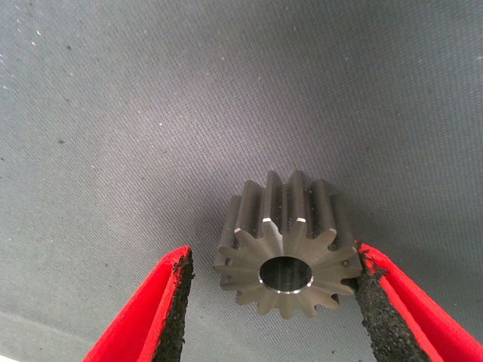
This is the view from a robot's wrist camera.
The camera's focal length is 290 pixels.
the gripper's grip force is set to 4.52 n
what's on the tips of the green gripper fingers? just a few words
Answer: the fingers are red, with black tips
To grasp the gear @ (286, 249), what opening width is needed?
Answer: Maybe 39mm.
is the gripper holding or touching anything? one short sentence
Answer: its right finger seems to be touching a dark metal gear, but the left one has a gap, so it doesn't look gripped.
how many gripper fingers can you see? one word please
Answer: two
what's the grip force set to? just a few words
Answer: 4.52 n
